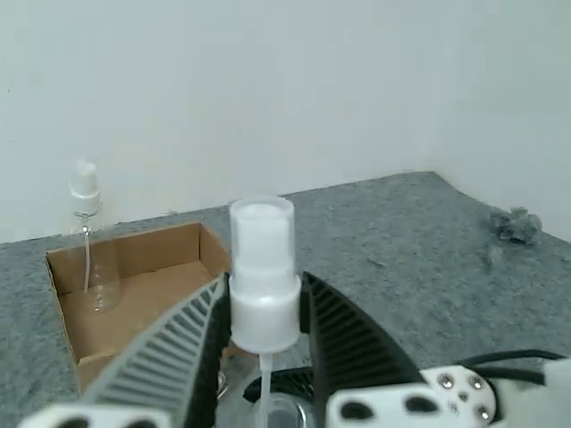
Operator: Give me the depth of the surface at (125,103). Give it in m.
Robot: about 0.467 meters
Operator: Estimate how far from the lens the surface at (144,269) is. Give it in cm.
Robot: about 43.6 centimeters
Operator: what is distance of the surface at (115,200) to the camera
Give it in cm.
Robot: about 51.3 centimeters
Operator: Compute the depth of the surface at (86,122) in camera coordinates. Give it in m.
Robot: about 0.453 meters
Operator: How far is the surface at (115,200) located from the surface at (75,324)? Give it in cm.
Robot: about 19.1 centimeters
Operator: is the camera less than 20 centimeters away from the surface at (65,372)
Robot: no
